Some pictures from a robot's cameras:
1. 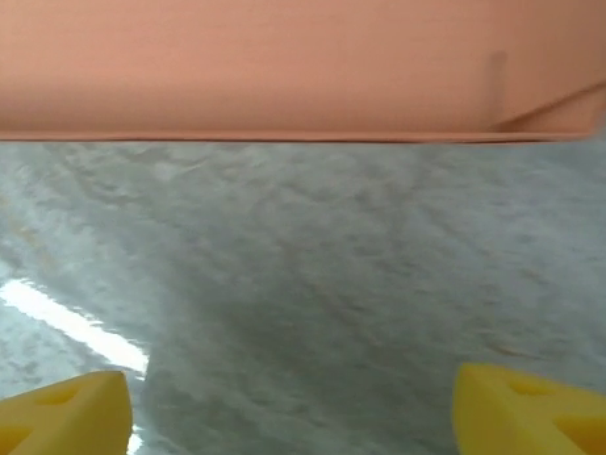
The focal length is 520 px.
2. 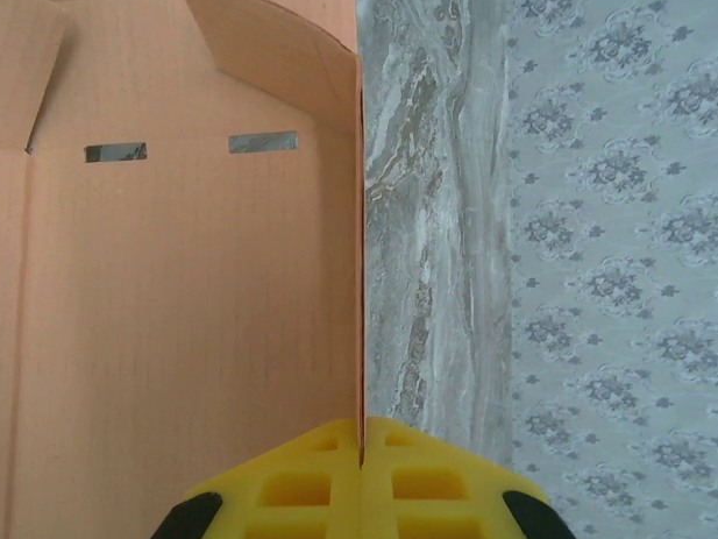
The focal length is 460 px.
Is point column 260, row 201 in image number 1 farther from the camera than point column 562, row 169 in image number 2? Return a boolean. false
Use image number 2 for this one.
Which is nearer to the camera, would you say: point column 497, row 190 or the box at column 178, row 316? the box at column 178, row 316
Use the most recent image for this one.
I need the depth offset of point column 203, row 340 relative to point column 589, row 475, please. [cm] about -38.4 cm
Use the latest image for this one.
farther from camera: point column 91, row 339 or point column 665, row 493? point column 665, row 493
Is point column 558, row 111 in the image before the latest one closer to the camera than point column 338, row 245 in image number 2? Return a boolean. true
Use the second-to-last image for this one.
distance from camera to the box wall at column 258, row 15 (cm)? about 11.4 cm
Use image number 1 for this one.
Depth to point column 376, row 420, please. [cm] about 11.2 cm
